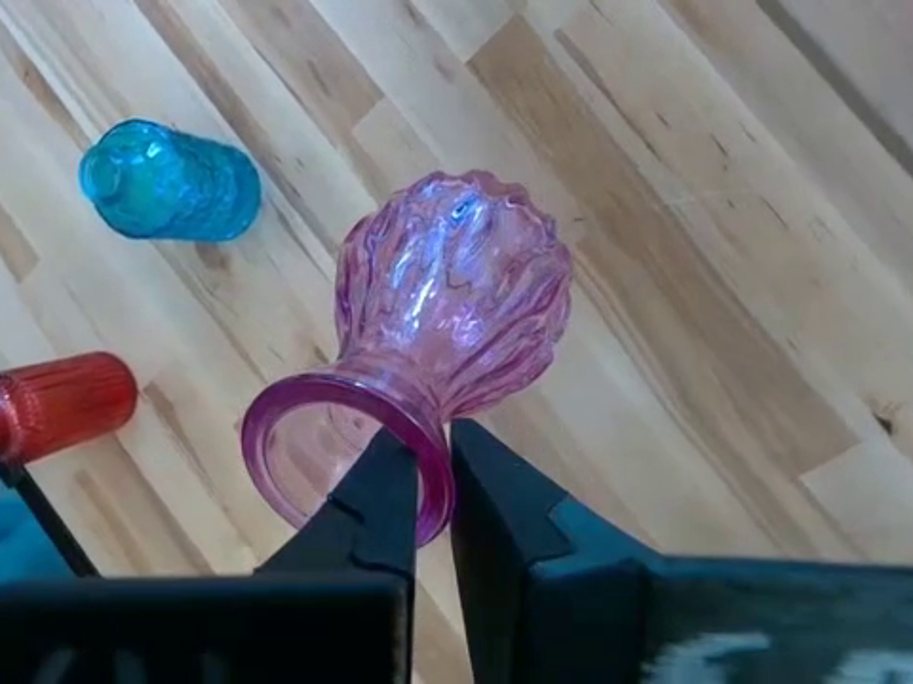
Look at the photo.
Q: Please report the distance between the lens and the turquoise bottle at pixel (172, 187).
A: 32.0 cm.
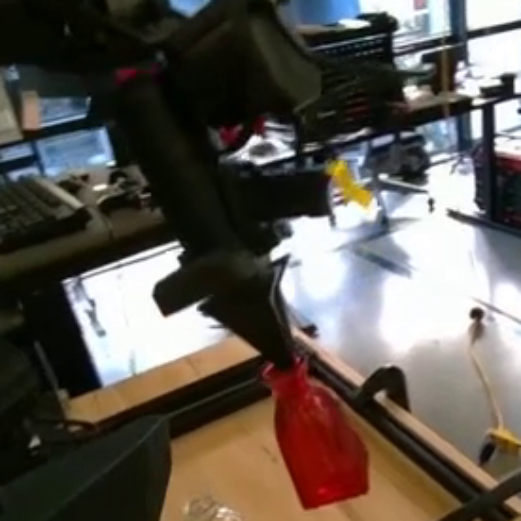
Q: Please report the distance between the lens and the flask at pixel (323, 450).
A: 43.0 cm.
